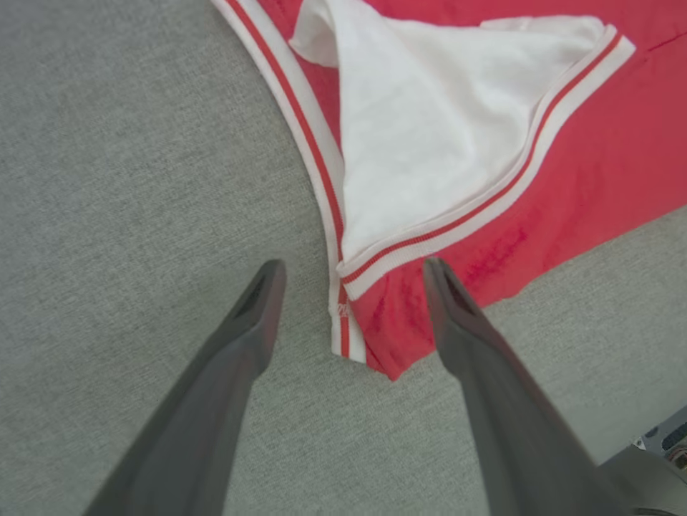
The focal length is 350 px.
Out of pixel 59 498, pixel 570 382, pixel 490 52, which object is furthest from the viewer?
pixel 570 382

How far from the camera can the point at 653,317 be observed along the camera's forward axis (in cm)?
19.0

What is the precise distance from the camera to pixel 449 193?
143mm

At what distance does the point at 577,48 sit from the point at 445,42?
5.7cm

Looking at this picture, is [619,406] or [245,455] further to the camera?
[619,406]

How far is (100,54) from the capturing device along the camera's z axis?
0.438 ft

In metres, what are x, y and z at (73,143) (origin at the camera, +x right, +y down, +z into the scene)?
(-0.108, -0.046, 0.136)

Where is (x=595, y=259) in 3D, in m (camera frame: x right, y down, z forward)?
(0.128, 0.001, 0.175)

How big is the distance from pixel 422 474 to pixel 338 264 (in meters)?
0.125

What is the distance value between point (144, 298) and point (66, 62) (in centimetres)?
10.0

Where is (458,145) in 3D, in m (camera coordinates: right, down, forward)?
(0.047, -0.045, 0.139)

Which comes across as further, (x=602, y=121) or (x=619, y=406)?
(x=619, y=406)

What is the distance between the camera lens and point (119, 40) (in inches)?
5.27

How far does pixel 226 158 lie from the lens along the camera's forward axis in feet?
0.469

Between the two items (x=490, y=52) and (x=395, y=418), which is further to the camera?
(x=395, y=418)

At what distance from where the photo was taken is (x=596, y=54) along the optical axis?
0.138 meters

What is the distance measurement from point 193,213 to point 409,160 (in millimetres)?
91

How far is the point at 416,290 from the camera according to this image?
15.4cm

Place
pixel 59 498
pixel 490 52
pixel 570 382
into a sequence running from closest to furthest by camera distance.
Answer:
pixel 490 52 → pixel 59 498 → pixel 570 382

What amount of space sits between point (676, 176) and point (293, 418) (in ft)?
0.726

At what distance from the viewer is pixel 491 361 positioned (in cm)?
7.2

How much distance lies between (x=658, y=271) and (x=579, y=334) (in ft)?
0.185

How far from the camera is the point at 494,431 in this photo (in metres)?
0.064
